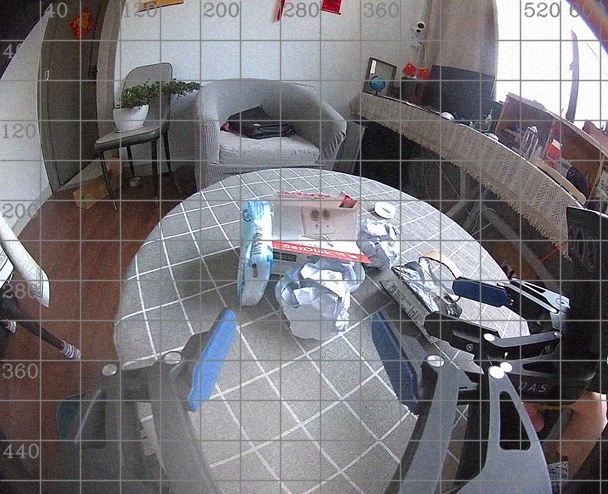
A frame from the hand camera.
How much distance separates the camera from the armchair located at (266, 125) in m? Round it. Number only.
1.06
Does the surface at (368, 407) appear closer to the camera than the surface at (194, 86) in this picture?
yes
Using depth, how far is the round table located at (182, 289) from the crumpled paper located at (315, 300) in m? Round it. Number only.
0.11
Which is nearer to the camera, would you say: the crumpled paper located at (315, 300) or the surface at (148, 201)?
crumpled paper located at (315, 300)
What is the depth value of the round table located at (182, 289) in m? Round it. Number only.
0.17
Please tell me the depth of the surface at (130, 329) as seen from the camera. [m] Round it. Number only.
0.13
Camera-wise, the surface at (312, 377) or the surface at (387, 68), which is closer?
surface at (312, 377)
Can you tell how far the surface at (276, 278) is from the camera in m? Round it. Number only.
0.20
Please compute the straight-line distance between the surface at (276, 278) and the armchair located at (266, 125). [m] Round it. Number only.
1.10
